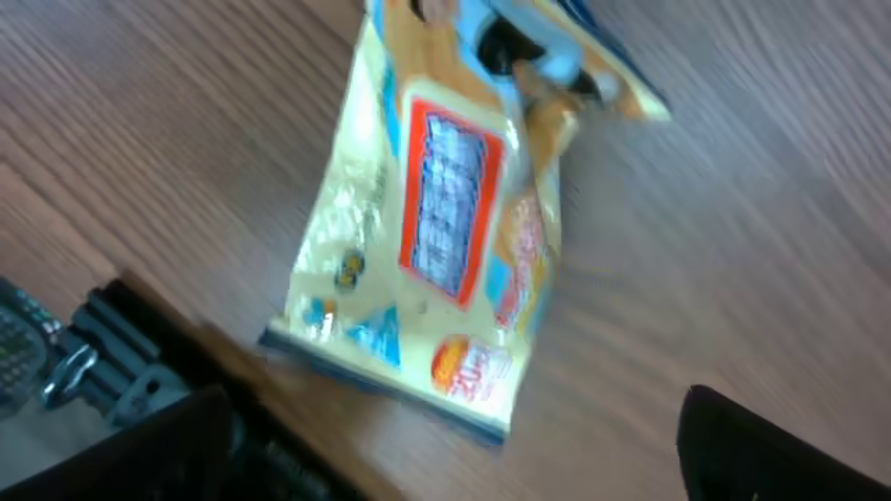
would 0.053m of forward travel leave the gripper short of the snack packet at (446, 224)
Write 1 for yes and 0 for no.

1

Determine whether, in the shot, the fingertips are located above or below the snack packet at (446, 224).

below

